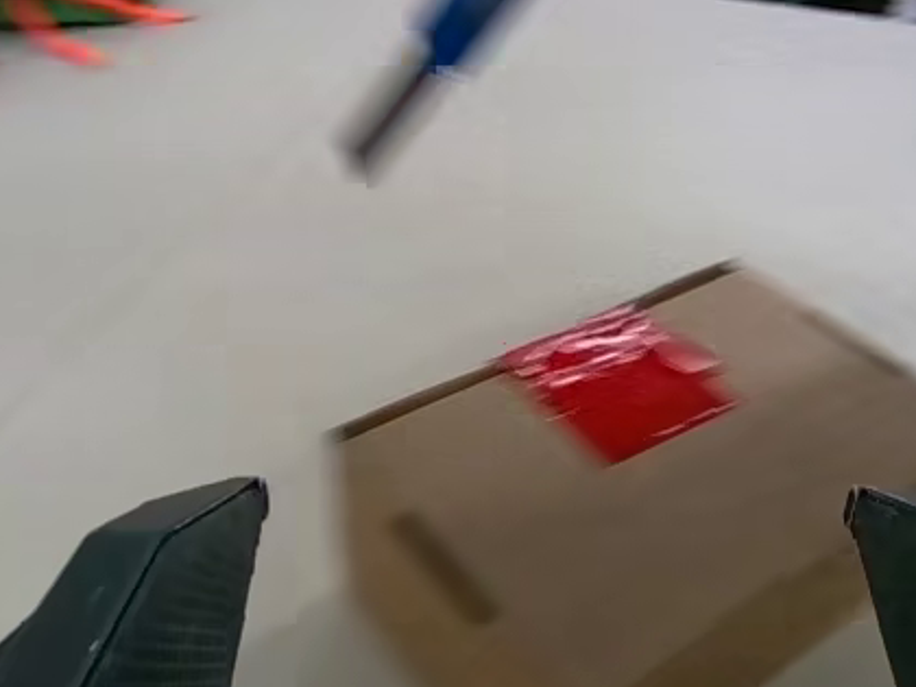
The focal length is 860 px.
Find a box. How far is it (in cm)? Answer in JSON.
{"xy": [581, 603], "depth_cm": 15.7}
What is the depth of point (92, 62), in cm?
49.1
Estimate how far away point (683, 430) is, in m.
0.190
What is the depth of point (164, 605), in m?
0.071
